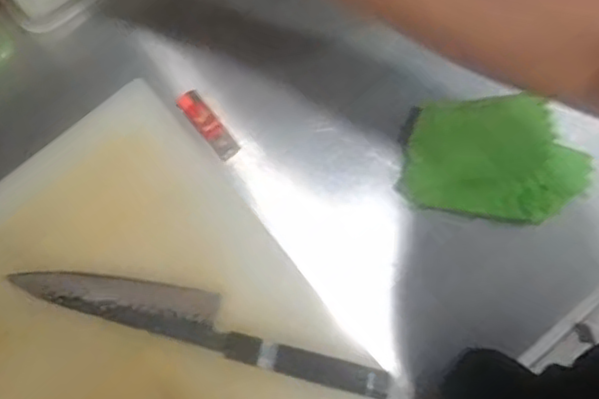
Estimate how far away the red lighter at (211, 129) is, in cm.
65.7
